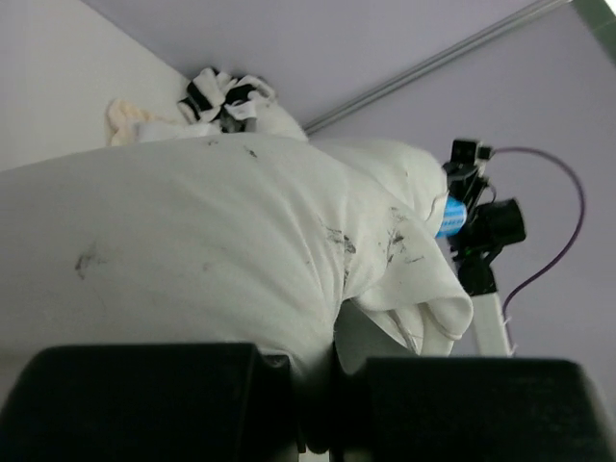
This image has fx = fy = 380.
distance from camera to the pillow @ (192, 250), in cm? 7.8 cm
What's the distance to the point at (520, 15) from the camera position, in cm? 102.7 cm
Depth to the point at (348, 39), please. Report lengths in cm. 98.3 cm
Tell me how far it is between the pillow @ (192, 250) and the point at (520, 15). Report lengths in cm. 127.2 cm
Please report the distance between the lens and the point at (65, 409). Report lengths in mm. 35 mm
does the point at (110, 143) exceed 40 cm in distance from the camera yes
